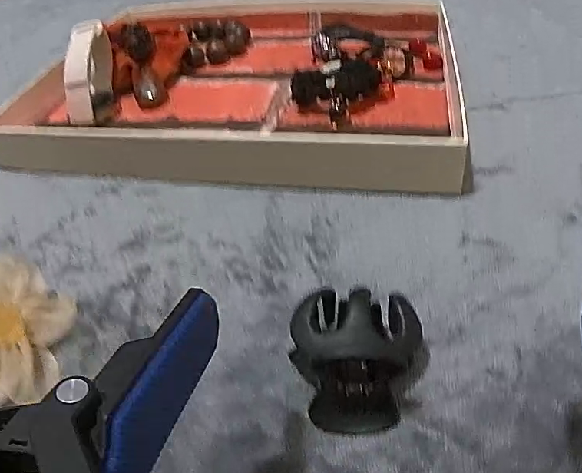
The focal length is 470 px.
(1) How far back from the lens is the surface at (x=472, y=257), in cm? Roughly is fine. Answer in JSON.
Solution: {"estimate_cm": 21}
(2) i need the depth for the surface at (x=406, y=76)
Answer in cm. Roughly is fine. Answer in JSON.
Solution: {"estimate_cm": 34}
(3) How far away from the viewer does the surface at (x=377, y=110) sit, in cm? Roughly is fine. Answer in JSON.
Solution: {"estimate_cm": 31}
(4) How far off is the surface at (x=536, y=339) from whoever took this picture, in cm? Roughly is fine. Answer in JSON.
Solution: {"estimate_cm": 17}
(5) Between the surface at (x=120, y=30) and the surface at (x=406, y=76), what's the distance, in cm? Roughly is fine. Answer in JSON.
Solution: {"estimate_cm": 24}
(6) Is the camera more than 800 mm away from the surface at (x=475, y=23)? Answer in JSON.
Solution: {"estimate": false}
